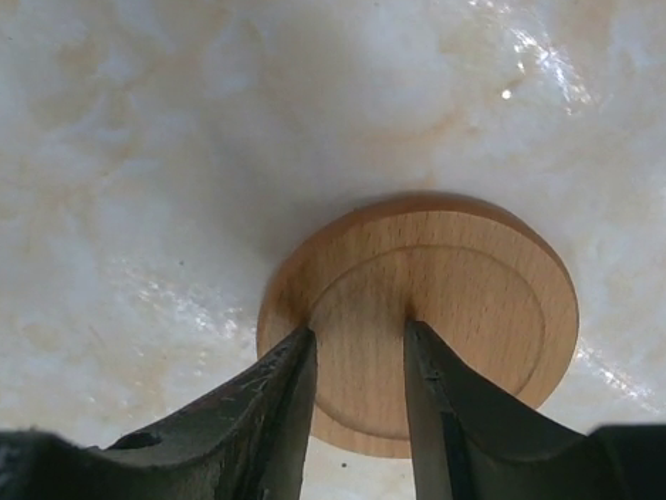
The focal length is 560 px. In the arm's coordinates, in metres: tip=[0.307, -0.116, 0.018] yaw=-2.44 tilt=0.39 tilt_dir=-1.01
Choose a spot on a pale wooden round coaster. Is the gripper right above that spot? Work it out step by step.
Pale wooden round coaster: at (450, 263)
Spot straight below the gripper: (355, 327)
Gap right in the picture: about 0.024 m
Gap up in the picture: about 0.020 m
Picture right, in the arm's axes = (cos(yaw), sin(yaw)) = (cos(-2.44), sin(-2.44)) = (-0.764, -0.645)
Picture up, in the arm's axes = (-sin(yaw), cos(yaw)) = (0.645, -0.764)
Move = gap right * picture right + gap up * picture up = 0.024 * (-0.764, -0.645) + 0.020 * (0.645, -0.764) = (-0.005, -0.031) m
Target = tip + move = (0.307, -0.116) + (-0.005, -0.031) = (0.302, -0.147) m
Distance to move = sqrt((-0.005)^2 + (-0.031)^2) = 0.031 m
Lined up (within 0.02 m)? 0.031 >= 0.02, so no
